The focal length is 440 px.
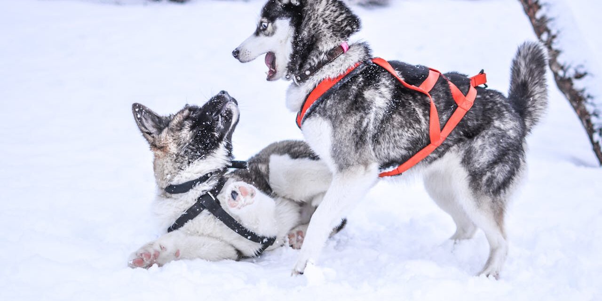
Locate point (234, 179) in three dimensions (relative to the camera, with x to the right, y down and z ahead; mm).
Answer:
(-528, 235, 3498)

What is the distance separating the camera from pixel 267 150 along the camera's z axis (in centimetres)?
419

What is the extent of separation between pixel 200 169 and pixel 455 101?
6.47ft

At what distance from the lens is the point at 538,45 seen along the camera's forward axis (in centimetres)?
340

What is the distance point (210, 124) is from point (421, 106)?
1631 mm

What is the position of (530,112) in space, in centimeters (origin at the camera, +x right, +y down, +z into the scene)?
(177, -30, 338)

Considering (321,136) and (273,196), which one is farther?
(273,196)

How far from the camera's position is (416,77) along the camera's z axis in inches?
125

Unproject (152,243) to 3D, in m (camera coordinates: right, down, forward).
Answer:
(-1.02, 0.64, 2.99)

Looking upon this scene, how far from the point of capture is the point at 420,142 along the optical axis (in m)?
3.06

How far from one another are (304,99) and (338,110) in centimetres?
32

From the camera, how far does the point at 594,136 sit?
5809mm

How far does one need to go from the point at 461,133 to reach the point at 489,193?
0.46 meters

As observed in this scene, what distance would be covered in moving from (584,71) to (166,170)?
5461mm

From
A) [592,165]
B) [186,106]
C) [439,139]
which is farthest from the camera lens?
[592,165]

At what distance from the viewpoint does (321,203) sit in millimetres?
3008

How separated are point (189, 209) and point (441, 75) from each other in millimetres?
2132

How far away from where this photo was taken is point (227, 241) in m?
3.26

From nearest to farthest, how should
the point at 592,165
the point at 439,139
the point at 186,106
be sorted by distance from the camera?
the point at 439,139 < the point at 186,106 < the point at 592,165

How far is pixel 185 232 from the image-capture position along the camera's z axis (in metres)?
3.23

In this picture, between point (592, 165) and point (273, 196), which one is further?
point (592, 165)

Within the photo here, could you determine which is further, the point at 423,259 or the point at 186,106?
the point at 186,106

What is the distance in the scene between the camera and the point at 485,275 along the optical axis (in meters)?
2.97
